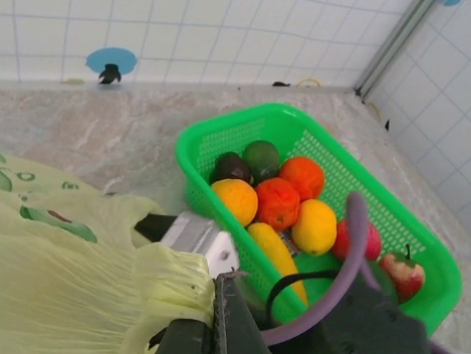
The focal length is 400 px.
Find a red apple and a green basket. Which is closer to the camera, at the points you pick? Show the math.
Red apple: at (406, 274), depth ≈ 51.2 cm
Green basket: at (288, 128), depth ≈ 65.2 cm
Depths: 51.2 < 65.2
Answer: red apple
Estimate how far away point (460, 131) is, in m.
0.803
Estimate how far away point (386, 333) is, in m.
0.213
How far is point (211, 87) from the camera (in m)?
0.817
